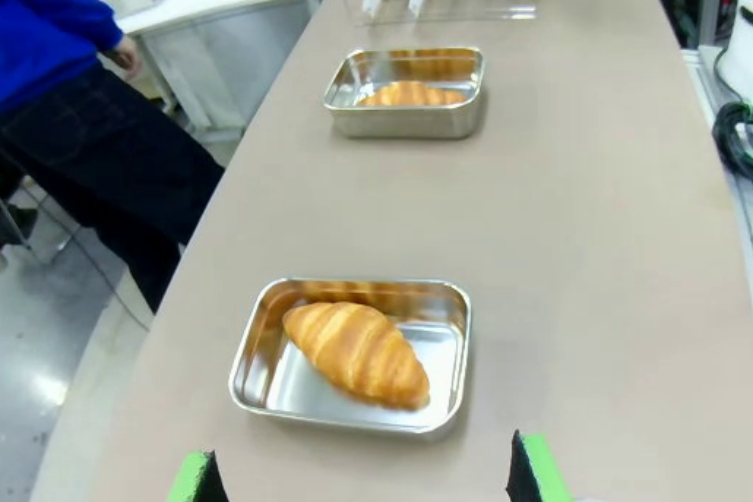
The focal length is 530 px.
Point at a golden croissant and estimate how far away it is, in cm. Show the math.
Location: (348, 340)
Opposite edges: (313, 304), (417, 408)
Span in the image = √((417 − 313)² + (408 − 304)²) = 147 px
Real span ≈ 12.4 cm
Distance from the camera = focal length × real span ÷ span in the image = 530 × 12.4 ÷ 147 = 44.7 cm
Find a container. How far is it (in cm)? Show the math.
Location: (274, 381)
Opposite edges: (341, 426), (359, 281)
Span in the image = √((359 − 341)² + (426 − 281)²) = 146 px
Real span ≈ 12.2 cm
Distance from the camera = focal length × real span ÷ span in the image = 530 × 12.2 ÷ 146 = 44.3 cm
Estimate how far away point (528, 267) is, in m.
0.469
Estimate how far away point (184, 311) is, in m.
0.543
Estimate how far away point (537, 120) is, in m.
0.571
